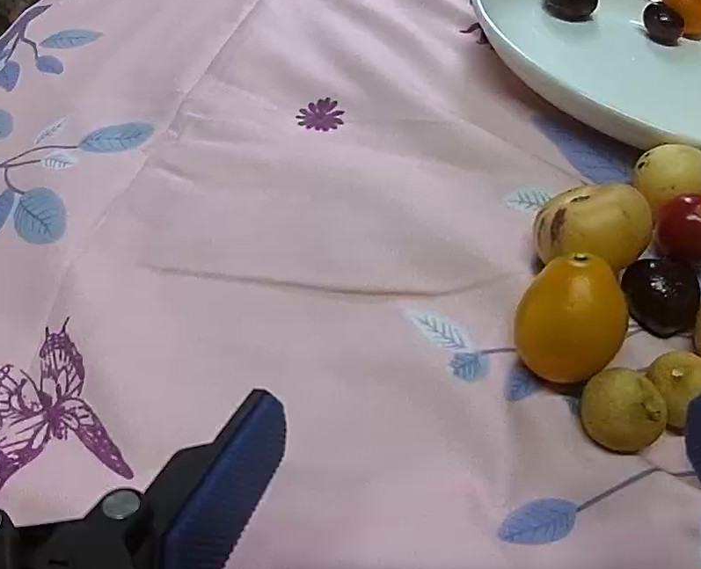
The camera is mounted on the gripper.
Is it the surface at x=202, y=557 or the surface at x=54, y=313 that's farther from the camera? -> the surface at x=54, y=313
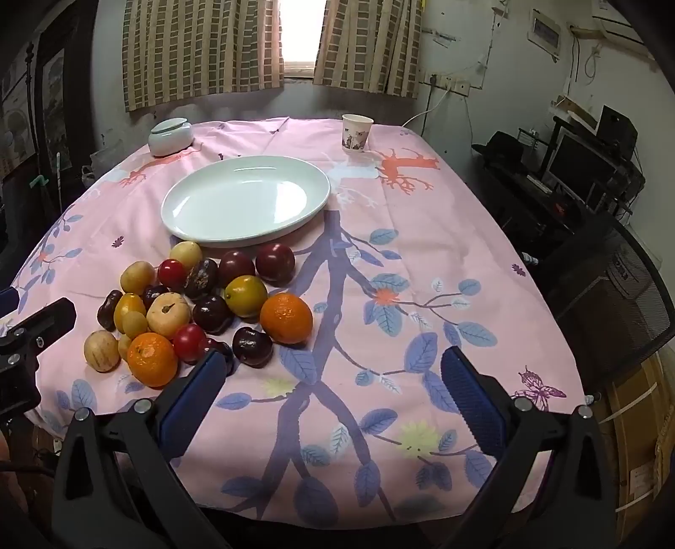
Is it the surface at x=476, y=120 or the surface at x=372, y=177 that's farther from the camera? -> the surface at x=476, y=120
